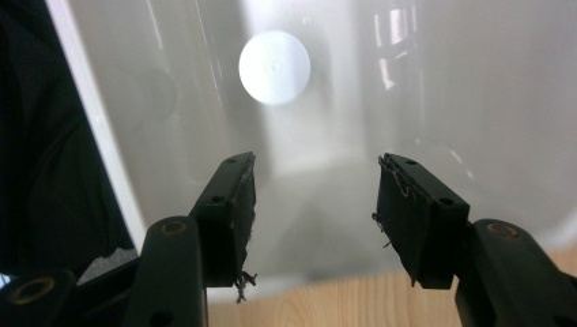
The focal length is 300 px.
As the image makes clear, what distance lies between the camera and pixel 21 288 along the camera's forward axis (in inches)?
2.24

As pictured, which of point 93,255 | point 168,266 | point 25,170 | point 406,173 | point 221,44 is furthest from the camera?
point 93,255

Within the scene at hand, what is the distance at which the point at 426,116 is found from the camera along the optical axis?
0.745 feet

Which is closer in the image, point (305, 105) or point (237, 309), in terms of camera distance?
point (305, 105)

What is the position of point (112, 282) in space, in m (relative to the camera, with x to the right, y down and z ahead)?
(-0.039, 0.027, 0.066)

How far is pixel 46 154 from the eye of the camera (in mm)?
272

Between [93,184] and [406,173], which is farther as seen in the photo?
[93,184]

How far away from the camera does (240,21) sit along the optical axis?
21.1 cm

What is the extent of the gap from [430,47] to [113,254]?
347 mm

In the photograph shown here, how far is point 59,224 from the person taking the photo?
0.285 m

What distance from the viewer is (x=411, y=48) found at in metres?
0.215

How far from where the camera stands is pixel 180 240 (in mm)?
69

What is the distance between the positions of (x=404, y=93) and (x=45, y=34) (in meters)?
0.308

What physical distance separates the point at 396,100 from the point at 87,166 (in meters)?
0.278

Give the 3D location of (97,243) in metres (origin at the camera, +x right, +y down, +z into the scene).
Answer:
(-0.191, 0.080, 0.295)

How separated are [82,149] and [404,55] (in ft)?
0.955

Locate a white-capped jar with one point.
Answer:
[272,66]

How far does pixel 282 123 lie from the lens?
229 millimetres
